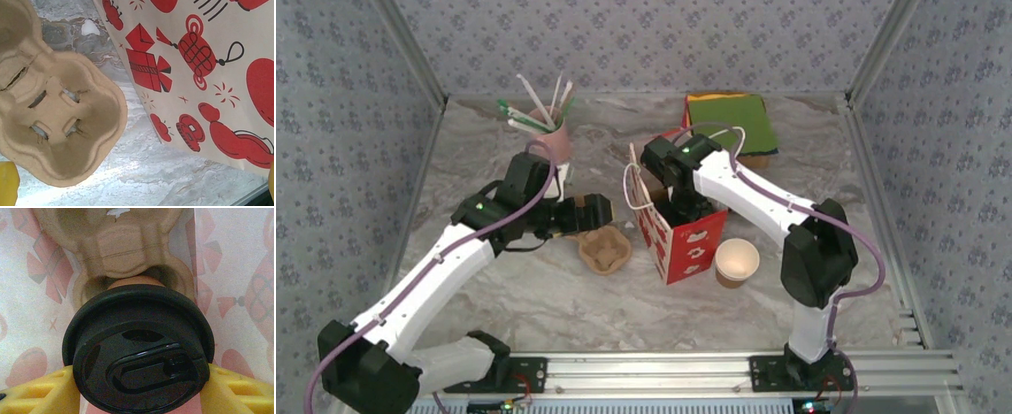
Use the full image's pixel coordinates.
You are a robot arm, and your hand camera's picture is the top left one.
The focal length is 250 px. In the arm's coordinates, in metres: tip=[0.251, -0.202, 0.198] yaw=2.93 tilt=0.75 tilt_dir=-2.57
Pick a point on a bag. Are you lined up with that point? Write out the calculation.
Bag: at (238, 41)
Going straight down, the gripper lands at: (41, 125)
Gap right in the image ~ 0.090 m
Gap up in the image ~ 0.064 m
Image right, in the arm's axes = (cos(yaw), sin(yaw)) = (cos(2.93), sin(2.93)) = (-0.978, 0.210)
Image up, in the arm's axes = (-sin(yaw), cos(yaw)) = (-0.210, -0.978)
Move = gap right * image right + gap up * image up = 0.090 * (-0.978, 0.210) + 0.064 * (-0.210, -0.978) = (-0.101, -0.044) m
Goal = tip + move = (0.251, -0.202) + (-0.101, -0.044) = (0.150, -0.246) m
Length of the move = sqrt((-0.101)**2 + (-0.044)**2) = 0.110 m
Lined up (within 0.02 m)? 0.110 >= 0.02, so no
